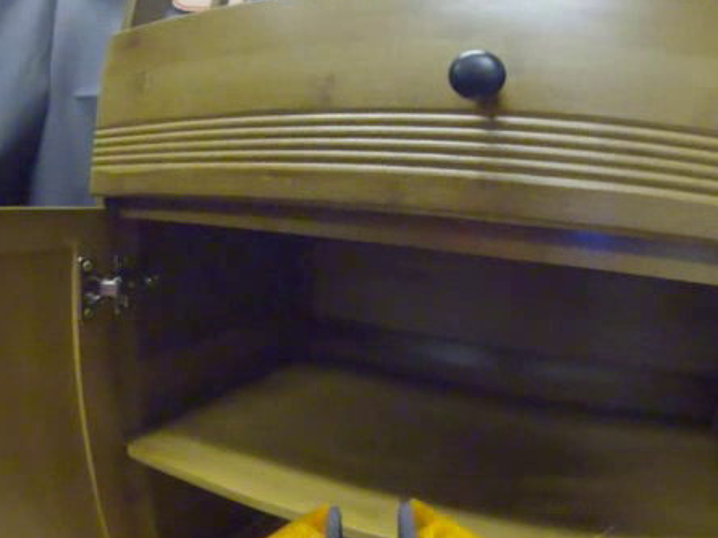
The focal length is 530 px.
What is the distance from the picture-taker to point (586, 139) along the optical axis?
0.191 metres

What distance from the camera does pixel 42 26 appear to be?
54.1cm

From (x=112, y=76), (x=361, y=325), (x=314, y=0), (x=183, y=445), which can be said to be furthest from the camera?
(x=361, y=325)

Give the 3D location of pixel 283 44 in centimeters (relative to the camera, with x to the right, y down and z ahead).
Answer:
(-3.9, -13.3, 24.5)

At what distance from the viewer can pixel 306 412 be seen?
16.76 inches

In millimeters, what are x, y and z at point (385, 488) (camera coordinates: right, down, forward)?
(18, 164, 312)

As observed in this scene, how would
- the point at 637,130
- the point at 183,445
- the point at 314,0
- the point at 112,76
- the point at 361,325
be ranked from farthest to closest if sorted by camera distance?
the point at 361,325 → the point at 183,445 → the point at 112,76 → the point at 314,0 → the point at 637,130

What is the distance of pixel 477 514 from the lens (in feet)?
0.924

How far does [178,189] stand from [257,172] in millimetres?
52

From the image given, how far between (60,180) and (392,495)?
0.551 m

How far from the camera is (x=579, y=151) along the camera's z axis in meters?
0.193

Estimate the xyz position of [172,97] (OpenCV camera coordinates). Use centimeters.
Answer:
(-10.7, -11.3, 27.1)

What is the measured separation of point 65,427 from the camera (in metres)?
0.304

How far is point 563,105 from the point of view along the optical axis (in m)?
0.194

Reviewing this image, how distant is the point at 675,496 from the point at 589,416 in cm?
14.6

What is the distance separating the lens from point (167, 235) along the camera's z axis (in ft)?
1.197

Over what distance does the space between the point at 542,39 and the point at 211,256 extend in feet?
1.031

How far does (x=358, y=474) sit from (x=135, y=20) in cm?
39.3

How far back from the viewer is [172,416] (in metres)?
0.394

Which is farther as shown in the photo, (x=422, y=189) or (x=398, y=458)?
(x=398, y=458)

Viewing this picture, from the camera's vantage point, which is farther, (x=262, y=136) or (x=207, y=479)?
(x=207, y=479)

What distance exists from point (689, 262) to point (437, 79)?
0.457ft

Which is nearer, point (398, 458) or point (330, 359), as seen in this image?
point (398, 458)
